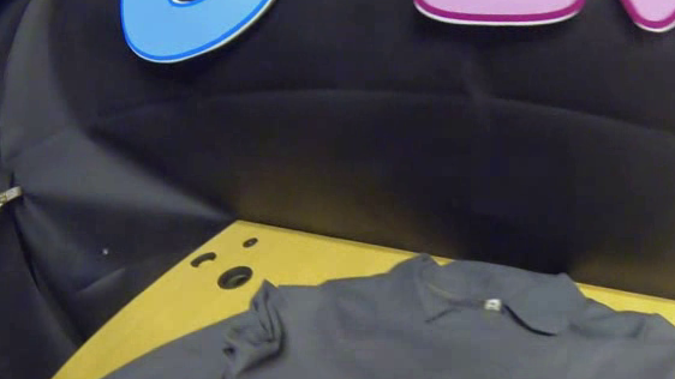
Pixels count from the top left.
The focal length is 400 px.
The segment joining pixel (346, 240) and the shirt @ (448, 359) has a length of twenty-seven centimetres.
The segment joining pixel (493, 280) and pixel (190, 174) has a length of forty-nine centimetres.
The segment joining pixel (451, 109) and pixel (382, 36) has a length of nine centimetres.
The segment joining pixel (328, 168) and pixel (155, 330) has a length of thirty-five centimetres.
Seen from the camera, of pixel (493, 280) and the shirt @ (448, 359) the further one is pixel (493, 280).
